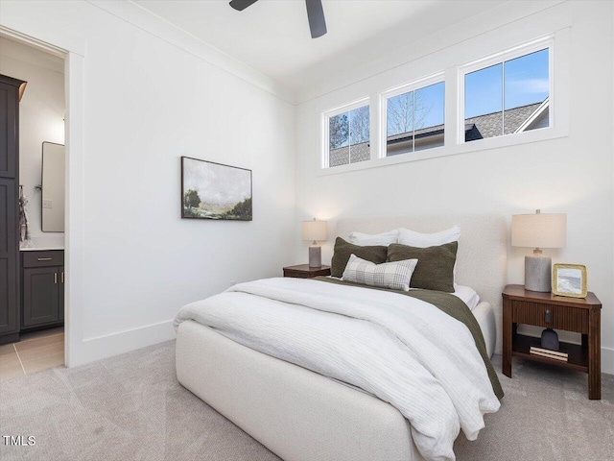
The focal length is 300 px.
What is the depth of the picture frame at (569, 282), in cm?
216.0
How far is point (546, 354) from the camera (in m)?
2.12
